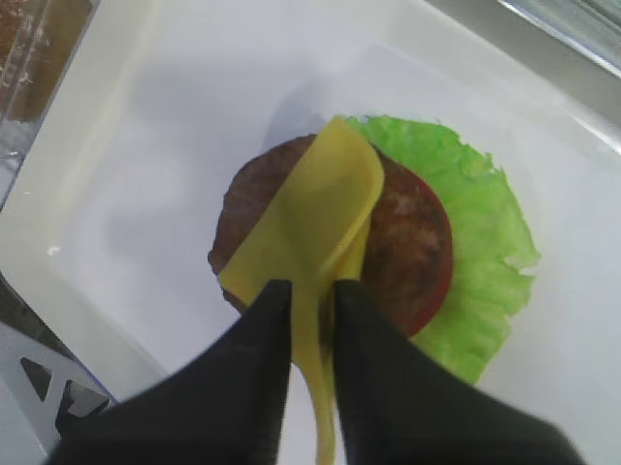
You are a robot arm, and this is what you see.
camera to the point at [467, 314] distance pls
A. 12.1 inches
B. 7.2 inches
B
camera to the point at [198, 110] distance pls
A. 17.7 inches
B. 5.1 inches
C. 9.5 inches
C
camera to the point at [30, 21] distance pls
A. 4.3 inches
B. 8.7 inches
B
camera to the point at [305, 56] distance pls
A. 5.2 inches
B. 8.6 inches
B
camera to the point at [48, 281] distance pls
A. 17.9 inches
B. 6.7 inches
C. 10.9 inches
C
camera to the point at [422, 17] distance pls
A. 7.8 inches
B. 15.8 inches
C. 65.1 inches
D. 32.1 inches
A
